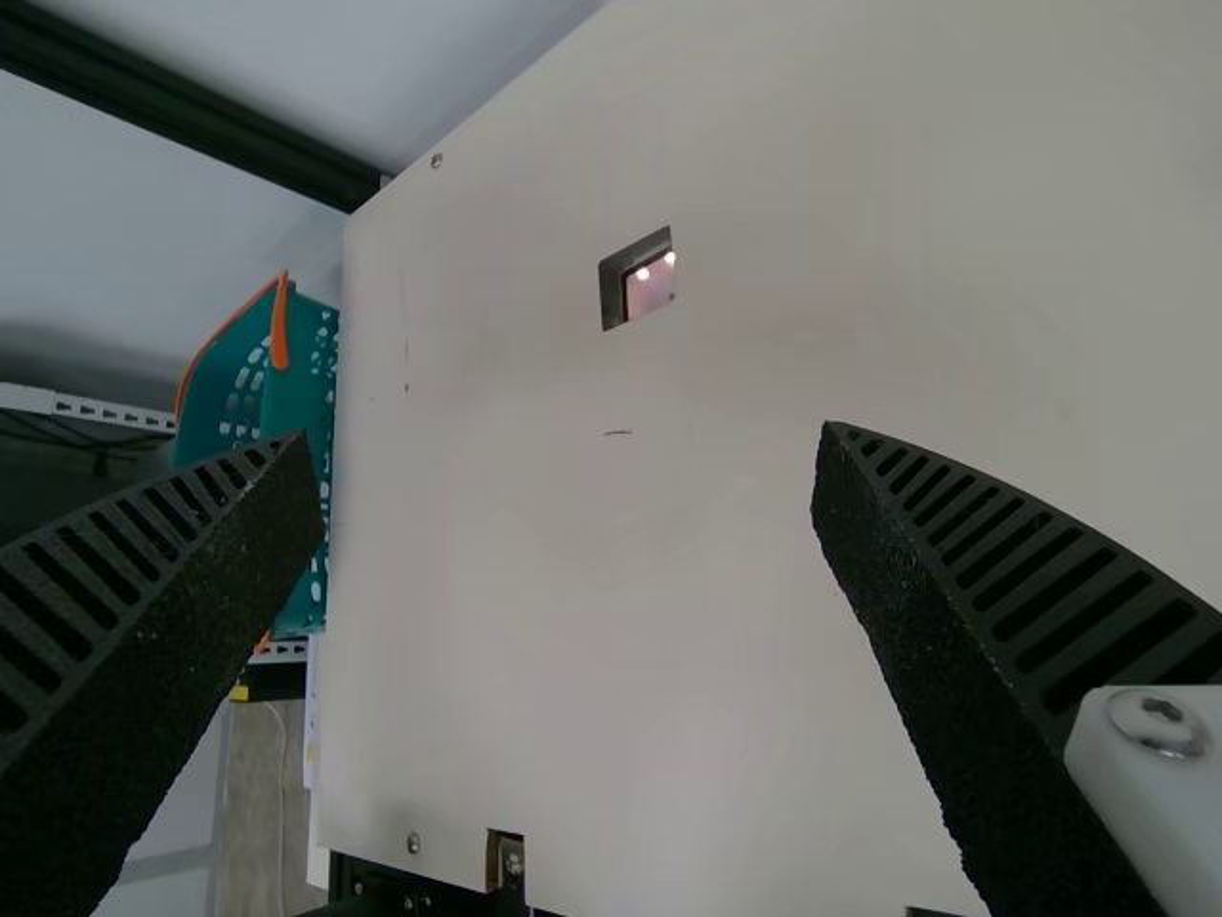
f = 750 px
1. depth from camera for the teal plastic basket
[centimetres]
The distance from the camera to the teal plastic basket is 70.7 cm.
